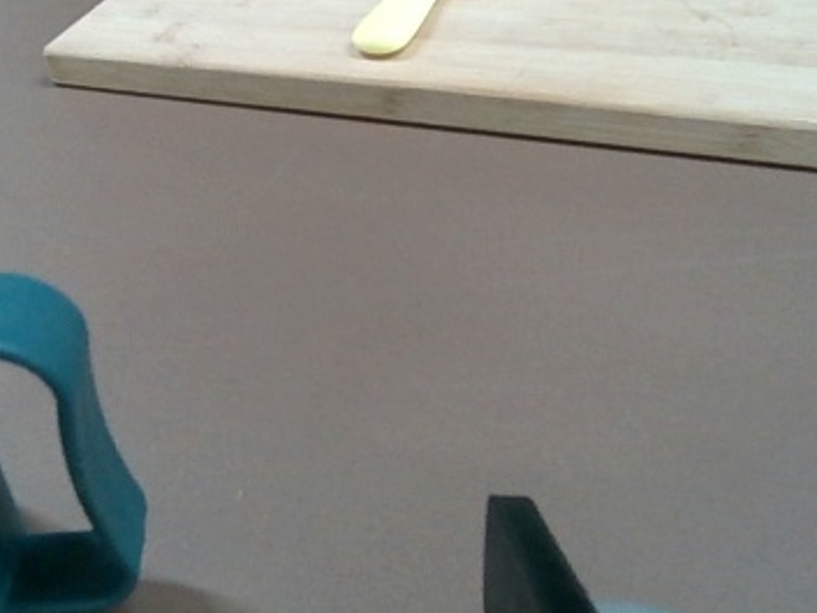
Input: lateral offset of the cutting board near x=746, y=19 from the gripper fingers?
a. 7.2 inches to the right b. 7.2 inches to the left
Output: a.
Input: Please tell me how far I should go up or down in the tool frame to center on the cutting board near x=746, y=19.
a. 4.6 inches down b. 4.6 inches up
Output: b.
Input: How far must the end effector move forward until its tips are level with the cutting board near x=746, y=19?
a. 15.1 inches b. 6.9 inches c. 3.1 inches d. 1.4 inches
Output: b.
